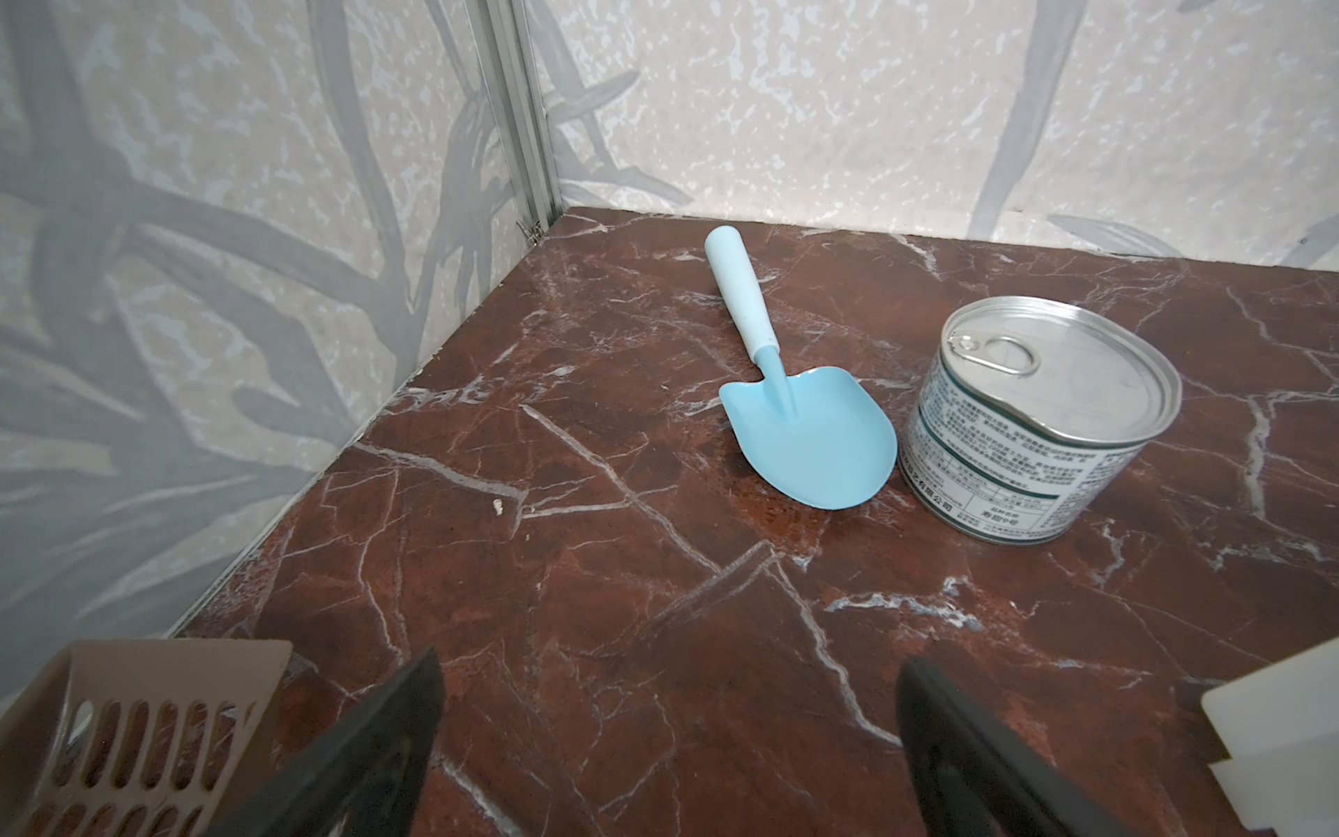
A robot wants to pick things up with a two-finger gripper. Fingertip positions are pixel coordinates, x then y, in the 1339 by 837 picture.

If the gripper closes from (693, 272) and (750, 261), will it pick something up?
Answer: No

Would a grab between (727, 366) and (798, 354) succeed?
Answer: Yes

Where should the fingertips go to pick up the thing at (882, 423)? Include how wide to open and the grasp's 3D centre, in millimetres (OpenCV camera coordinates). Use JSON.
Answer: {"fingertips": [[733, 370], [797, 358]], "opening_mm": 38, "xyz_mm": [56, -28, 269]}

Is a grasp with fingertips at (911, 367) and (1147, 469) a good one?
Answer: Yes

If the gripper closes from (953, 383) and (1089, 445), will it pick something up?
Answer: No

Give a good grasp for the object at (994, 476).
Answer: [[907, 373], [1142, 488]]

